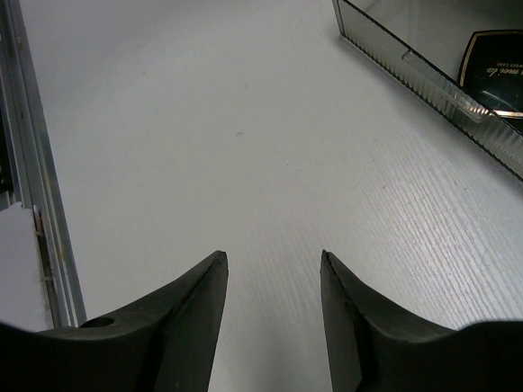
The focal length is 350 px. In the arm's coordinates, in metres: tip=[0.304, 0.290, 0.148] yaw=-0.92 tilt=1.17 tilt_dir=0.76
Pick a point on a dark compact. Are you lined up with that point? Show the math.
Dark compact: pixel (515, 71)
Going straight down, the gripper lands at: (324, 286)
Error right in the picture ≈ 0.142 m
Error up in the picture ≈ 0.141 m
Picture right, in the arm's axes = (cos(yaw), sin(yaw)) = (cos(-0.92), sin(-0.92)) = (0.606, -0.796)
Picture up, in the arm's axes = (-sin(yaw), cos(yaw)) = (0.796, 0.606)
Move = error right * picture right + error up * picture up = 0.142 * (0.606, -0.796) + 0.141 * (0.796, 0.606) = (0.198, -0.028) m
New position = tip + move = (0.304, 0.290) + (0.198, -0.028) = (0.502, 0.262) m
Distance to move = sqrt(0.198^2 + (-0.028)^2) = 0.200 m
Lined up (within 0.02 m)? 0.200 >= 0.02, so no
